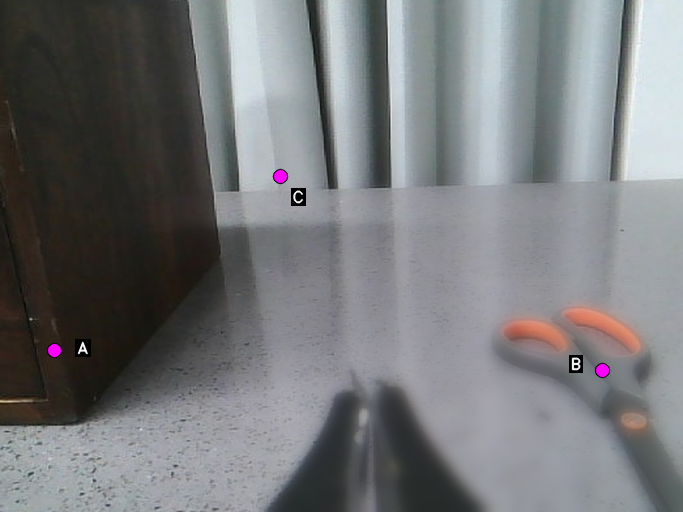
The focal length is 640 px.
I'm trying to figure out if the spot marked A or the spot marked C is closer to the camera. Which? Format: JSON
{"result": "spot marked A"}
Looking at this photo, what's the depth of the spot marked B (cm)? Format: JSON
{"result_cm": 31.5}
